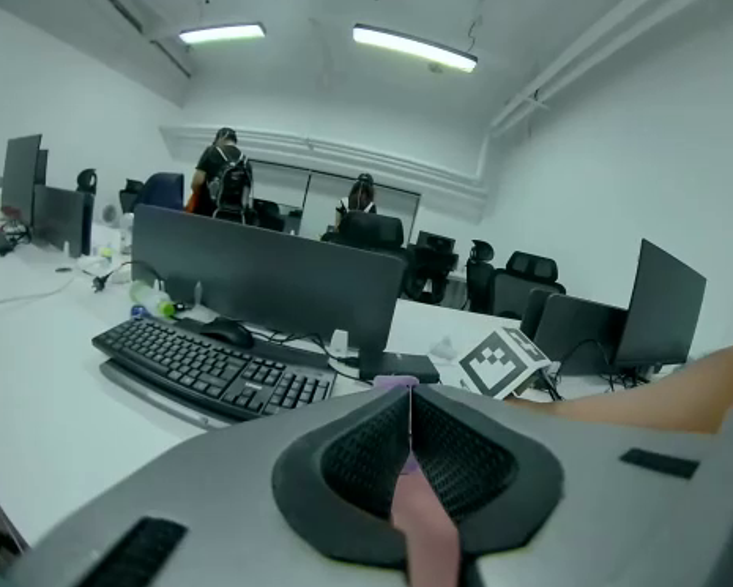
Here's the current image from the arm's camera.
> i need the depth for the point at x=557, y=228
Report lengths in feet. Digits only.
5.4
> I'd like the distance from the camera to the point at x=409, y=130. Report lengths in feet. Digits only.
9.2
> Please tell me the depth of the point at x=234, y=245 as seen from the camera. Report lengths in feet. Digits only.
1.8
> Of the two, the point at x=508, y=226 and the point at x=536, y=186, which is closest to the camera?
point at x=536, y=186
